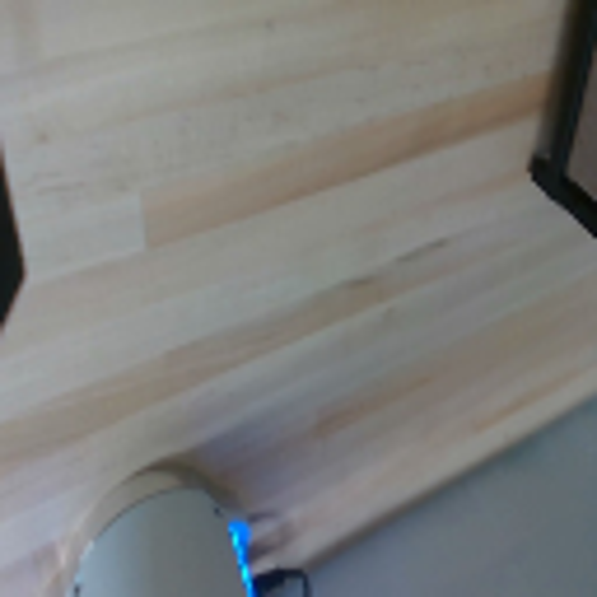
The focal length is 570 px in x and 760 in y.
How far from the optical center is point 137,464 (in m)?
0.433

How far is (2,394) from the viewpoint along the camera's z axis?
0.362 meters

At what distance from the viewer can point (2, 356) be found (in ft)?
1.162

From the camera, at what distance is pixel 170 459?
1.469 ft

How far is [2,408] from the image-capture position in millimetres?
365
